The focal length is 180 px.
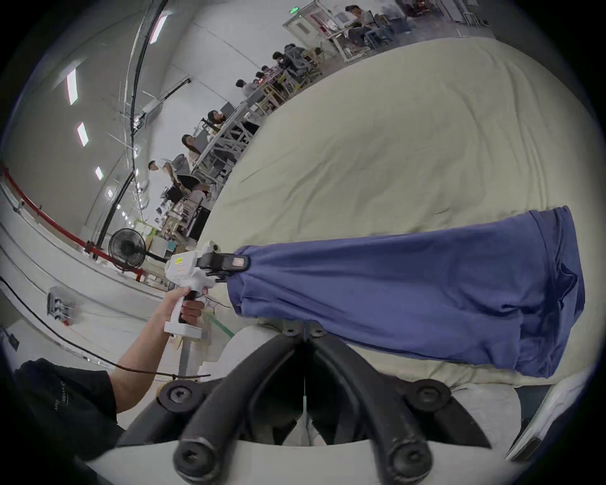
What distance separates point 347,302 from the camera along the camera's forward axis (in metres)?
0.237

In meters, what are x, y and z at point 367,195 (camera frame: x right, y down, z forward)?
(0.118, -0.086, 0.309)

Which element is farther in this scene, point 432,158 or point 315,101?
point 315,101

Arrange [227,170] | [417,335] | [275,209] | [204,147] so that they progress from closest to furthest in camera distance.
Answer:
1. [417,335]
2. [275,209]
3. [204,147]
4. [227,170]

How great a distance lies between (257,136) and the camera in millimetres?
1153

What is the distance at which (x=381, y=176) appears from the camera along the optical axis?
303 millimetres

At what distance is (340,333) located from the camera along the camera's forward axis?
21.4 centimetres

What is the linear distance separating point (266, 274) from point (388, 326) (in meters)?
0.218

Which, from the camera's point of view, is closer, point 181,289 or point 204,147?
point 181,289

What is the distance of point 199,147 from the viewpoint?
6.559ft

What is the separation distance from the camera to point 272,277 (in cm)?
31.1

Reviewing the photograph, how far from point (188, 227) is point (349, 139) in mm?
2135

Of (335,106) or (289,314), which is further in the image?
(335,106)

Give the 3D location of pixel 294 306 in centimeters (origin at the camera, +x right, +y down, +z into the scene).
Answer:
(-1.3, 10.4, 28.2)

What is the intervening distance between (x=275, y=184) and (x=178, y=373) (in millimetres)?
2523

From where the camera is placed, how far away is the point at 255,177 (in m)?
0.735

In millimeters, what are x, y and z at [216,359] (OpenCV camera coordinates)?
(-784, 1051, 1275)

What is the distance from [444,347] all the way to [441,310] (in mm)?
45

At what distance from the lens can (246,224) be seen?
58.7cm

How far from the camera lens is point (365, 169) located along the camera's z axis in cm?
33.7

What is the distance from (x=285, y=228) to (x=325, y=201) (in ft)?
0.386

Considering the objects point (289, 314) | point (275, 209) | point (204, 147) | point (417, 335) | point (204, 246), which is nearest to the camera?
point (417, 335)

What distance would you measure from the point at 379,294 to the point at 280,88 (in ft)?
19.543
